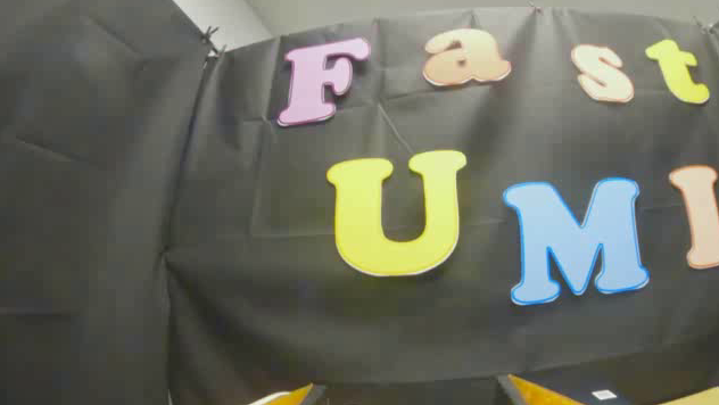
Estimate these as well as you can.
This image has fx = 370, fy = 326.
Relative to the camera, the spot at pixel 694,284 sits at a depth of 61 centimeters.
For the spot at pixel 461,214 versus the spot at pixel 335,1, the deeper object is the spot at pixel 335,1.
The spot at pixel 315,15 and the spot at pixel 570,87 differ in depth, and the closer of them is the spot at pixel 570,87.
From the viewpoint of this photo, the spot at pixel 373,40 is 114 centimeters away.
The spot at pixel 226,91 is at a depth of 118 centimeters.
